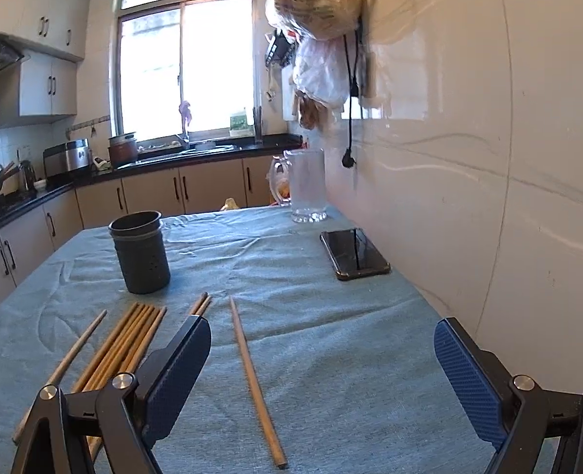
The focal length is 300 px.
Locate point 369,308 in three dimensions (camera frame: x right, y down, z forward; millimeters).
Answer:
(91, 85, 334)

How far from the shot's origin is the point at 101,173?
1558mm

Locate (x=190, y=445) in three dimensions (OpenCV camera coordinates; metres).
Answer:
(-0.082, 0.157, 0.178)

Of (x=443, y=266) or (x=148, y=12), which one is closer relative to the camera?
(x=443, y=266)

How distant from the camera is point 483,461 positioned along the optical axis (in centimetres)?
13.2

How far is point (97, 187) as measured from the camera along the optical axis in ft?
4.903

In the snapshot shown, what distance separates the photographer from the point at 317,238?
0.546m

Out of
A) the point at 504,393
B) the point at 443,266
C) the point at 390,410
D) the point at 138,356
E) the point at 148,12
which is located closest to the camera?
the point at 504,393

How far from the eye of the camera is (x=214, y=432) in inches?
7.50

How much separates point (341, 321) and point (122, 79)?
8.074 ft

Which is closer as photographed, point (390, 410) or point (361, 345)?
point (390, 410)

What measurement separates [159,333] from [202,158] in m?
1.397

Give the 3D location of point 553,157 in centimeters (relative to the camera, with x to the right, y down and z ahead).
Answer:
(28.2, -8.8, 22.2)

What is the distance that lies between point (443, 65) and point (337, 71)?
0.445 m

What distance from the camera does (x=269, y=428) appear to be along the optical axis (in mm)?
190

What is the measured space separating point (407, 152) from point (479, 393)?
0.557 meters

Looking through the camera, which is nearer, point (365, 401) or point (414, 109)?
point (365, 401)

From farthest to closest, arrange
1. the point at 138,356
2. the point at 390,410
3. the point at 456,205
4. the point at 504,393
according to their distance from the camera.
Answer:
the point at 456,205 > the point at 138,356 > the point at 390,410 > the point at 504,393

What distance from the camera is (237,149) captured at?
1609 millimetres

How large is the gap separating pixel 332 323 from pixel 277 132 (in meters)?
1.939

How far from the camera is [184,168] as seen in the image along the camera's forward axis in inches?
61.23

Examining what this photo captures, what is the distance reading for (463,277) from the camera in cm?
42.0

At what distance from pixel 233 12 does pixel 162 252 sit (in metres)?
2.236
